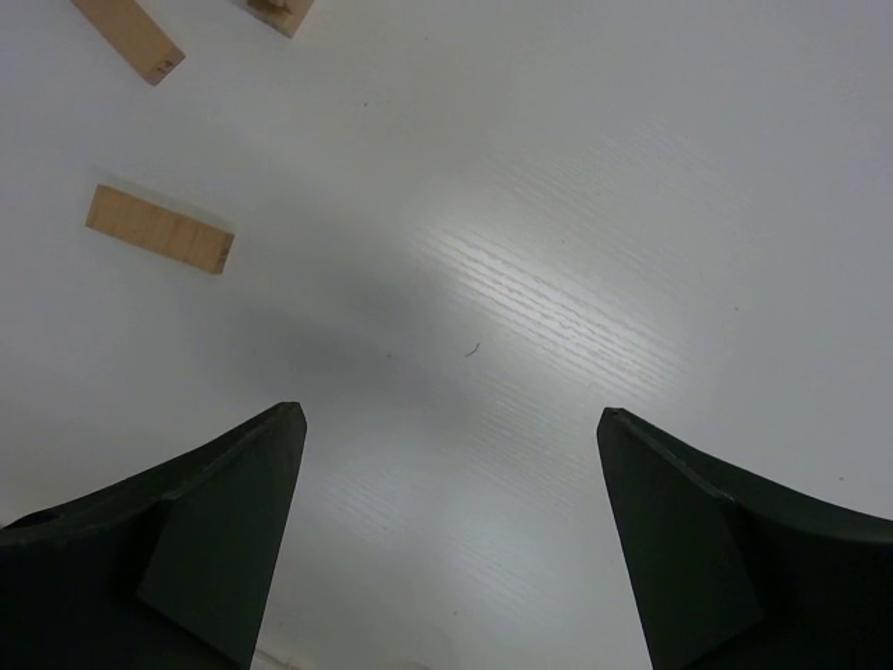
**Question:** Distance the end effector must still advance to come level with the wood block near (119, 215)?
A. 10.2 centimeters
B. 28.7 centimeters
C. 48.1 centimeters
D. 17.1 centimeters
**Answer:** D.

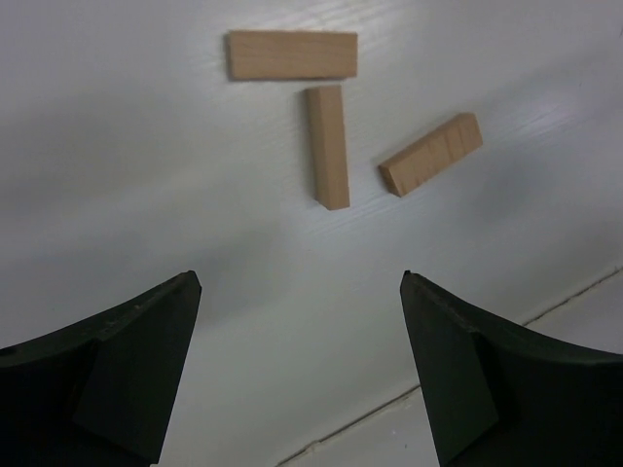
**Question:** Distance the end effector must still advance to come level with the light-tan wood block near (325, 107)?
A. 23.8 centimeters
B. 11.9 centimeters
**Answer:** B.

